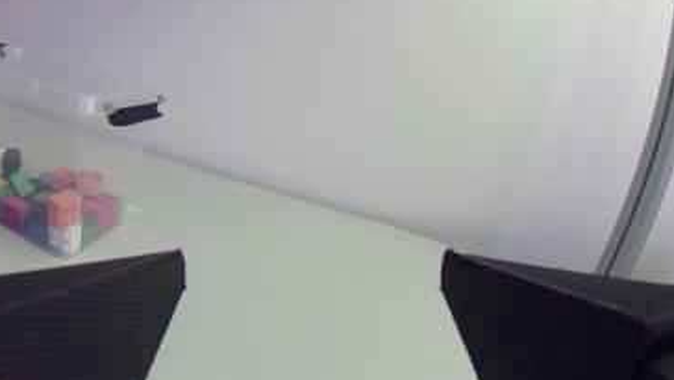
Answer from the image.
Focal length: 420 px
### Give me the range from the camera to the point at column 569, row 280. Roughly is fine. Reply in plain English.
Roughly 7 cm.

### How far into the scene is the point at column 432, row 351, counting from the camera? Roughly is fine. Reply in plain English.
The depth is 43 cm.

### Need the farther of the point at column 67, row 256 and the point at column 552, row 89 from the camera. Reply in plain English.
The point at column 552, row 89 is further away.

